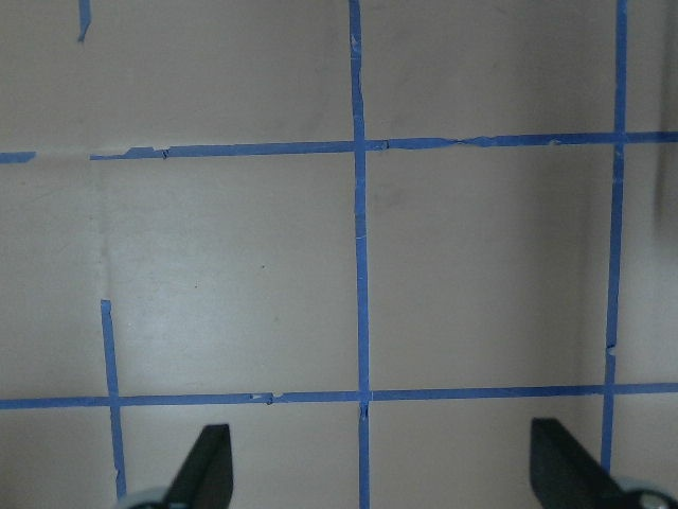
**Question:** What's the depth to the point at column 417, row 391? In centimetres, please.
**Answer:** 48.0 cm

**Question:** distance the point at column 523, row 452 and the point at column 386, row 121
In centimetres, please.
**Answer:** 35.1 cm

**Question:** Depth to the point at column 456, row 250, please. In centimetres, please.
**Answer:** 46.3 cm

**Question:** Where along the depth axis is the point at column 386, row 121, counting from the camera? In centimetres, please.
**Answer:** 45.0 cm

